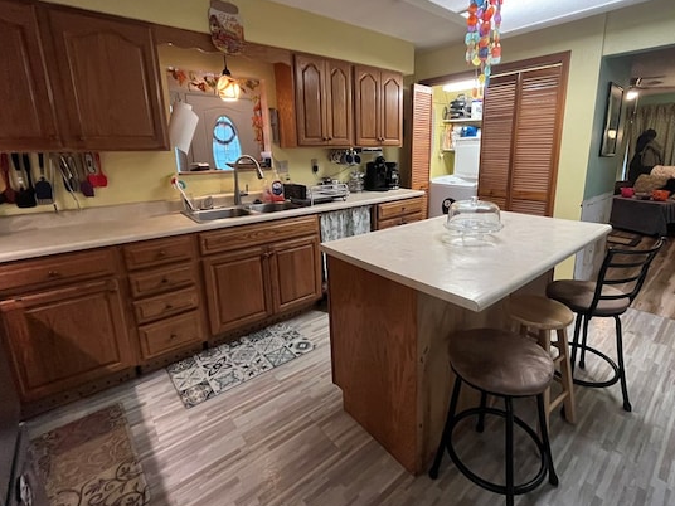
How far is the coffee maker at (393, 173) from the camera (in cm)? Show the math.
Edges: (392, 161), (393, 189)
True size ≈ 31.2 cm
Size in pixels = √((393 - 392)² + (189 - 161)²) = 28 px
Focal length ≈ 330 px
Distance from the camera = focal length · true size / size in pixels = 330 · 31.2 / 28 = 367.7 cm
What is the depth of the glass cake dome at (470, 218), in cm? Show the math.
Edges: (445, 225), (502, 225)
True size ≈ 32.8 cm
Size in pixels = 502 - 445 = 57 px
Distance from the camera = focal length · true size / size in pixels = 330 · 32.8 / 57 = 189.9 cm
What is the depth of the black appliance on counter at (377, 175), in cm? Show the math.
Edges: (377, 156), (376, 191)
True size ≈ 38.1 cm
Size in pixels = √((377 - 376)² + (191 - 156)²) = 35 px
Distance from the camera = focal length · true size / size in pixels = 330 · 38.1 / 35 = 359.2 cm
